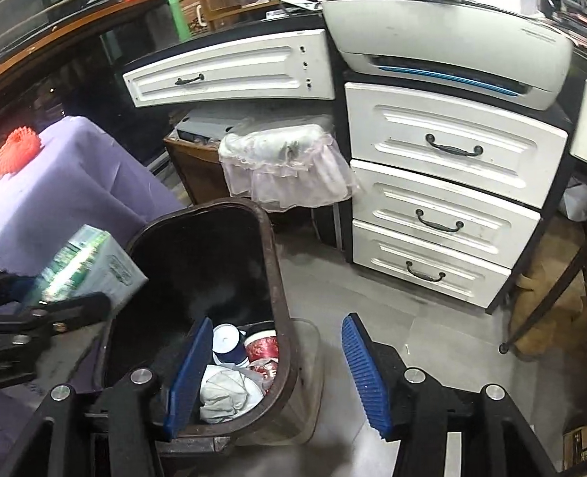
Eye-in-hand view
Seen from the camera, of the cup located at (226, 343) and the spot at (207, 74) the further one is the spot at (207, 74).
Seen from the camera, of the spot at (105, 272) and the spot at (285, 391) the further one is the spot at (285, 391).
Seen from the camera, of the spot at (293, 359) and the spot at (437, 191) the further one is the spot at (437, 191).
